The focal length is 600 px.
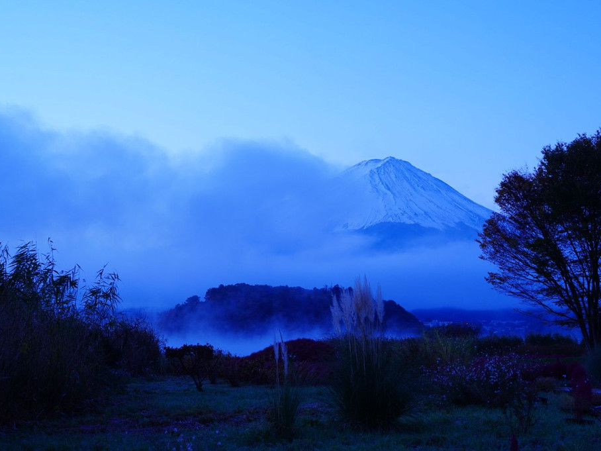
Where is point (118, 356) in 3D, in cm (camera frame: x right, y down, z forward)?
(-401, 289, 1334)

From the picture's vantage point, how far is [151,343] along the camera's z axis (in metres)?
15.2

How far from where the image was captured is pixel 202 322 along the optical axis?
28.4 metres

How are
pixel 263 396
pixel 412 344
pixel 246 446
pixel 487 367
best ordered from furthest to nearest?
pixel 412 344
pixel 263 396
pixel 487 367
pixel 246 446

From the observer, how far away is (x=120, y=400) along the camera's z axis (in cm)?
961

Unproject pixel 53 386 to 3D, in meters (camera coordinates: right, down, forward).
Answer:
(-3.33, 2.17, 8.19)

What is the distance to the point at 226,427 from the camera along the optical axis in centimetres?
718

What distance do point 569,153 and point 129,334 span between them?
12878 mm

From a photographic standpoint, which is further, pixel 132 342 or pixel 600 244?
pixel 600 244

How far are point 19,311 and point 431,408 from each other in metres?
5.95

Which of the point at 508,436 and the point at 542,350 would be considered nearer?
the point at 508,436

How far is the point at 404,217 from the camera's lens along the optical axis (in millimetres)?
36394

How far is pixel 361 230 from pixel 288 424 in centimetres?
3201

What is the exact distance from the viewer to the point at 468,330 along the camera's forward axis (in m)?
18.9

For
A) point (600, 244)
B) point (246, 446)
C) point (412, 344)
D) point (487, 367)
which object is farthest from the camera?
point (600, 244)

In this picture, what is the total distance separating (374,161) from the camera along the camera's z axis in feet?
155

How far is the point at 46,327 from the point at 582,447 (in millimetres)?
7071

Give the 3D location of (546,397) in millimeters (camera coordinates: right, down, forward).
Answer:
(3743, 2619, 9107)

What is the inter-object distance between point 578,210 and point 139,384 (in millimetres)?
12358

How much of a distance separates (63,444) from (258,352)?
10315mm

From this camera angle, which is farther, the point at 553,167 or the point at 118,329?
the point at 553,167

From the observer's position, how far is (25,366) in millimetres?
7873

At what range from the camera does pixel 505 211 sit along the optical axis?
61.1ft
